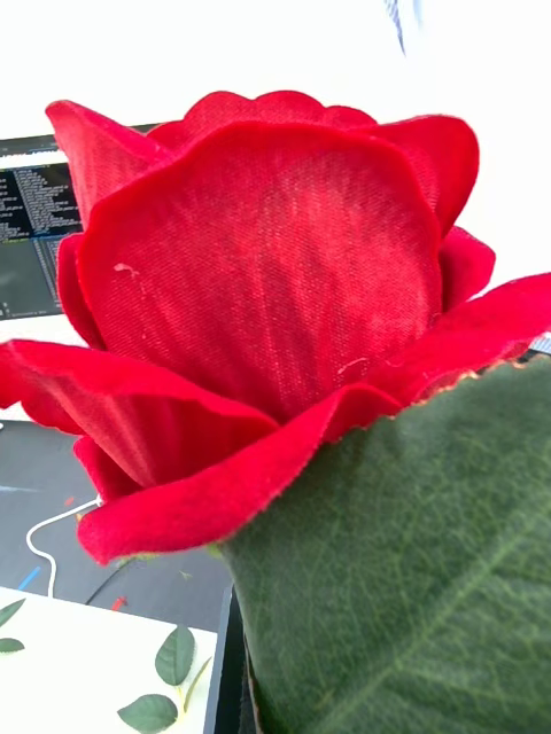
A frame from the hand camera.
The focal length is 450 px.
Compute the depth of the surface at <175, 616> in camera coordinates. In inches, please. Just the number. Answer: 54.3
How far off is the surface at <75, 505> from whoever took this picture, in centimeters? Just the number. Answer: 192.6
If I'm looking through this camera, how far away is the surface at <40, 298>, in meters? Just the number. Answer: 1.763
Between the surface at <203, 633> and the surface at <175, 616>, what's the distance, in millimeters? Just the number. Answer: 1054
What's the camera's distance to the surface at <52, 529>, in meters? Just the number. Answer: 1.810
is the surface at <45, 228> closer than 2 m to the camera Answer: Yes.
